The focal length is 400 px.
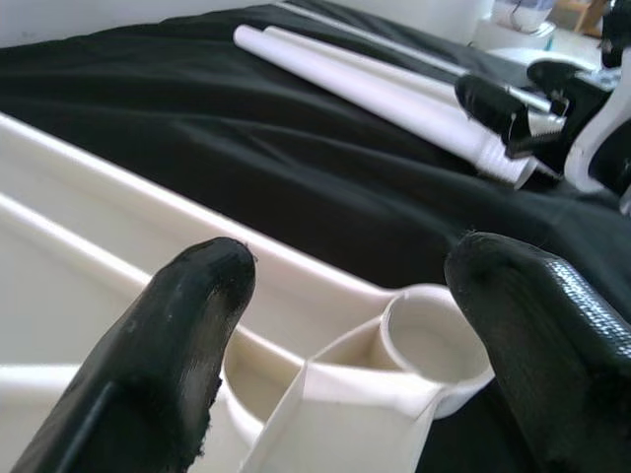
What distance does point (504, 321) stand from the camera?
0.075 m

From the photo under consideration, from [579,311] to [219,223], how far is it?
21.8 cm

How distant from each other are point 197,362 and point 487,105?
0.863ft

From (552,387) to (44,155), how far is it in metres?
0.342

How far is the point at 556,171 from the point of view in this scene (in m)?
0.255

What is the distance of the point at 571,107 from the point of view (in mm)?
233

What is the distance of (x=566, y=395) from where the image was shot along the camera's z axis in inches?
2.38

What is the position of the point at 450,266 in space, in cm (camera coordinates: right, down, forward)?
(3.3, 0.8, 10.1)

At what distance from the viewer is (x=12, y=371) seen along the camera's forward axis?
17.4 centimetres

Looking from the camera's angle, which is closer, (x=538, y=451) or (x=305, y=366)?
(x=538, y=451)

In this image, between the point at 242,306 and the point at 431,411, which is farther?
the point at 431,411

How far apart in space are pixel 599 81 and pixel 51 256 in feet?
1.079

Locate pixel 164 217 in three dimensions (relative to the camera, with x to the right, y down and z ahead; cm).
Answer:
(-9.8, -1.2, 25.2)

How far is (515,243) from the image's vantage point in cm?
8.1

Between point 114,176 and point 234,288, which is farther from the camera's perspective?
point 114,176

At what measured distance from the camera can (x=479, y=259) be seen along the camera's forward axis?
3.39 inches

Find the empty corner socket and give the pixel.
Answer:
[424, 340]

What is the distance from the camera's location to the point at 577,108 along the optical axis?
0.229m
